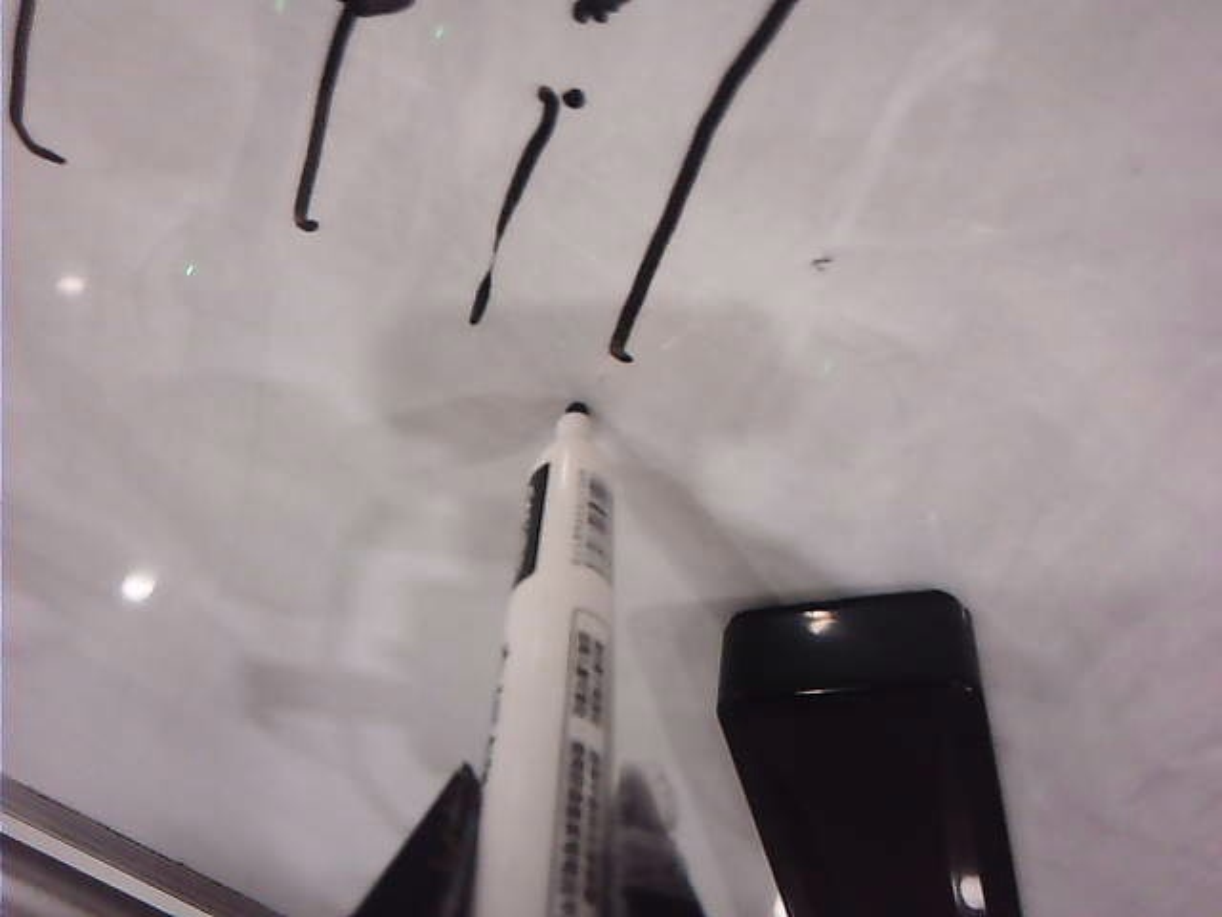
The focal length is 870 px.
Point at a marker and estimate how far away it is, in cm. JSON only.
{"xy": [556, 669], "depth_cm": 10.4}
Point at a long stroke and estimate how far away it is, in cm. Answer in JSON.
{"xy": [688, 182], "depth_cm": 14.5}
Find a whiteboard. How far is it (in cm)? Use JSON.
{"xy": [993, 287], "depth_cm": 14.2}
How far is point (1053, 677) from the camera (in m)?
0.177
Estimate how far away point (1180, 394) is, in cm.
14.4
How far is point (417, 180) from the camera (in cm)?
15.6
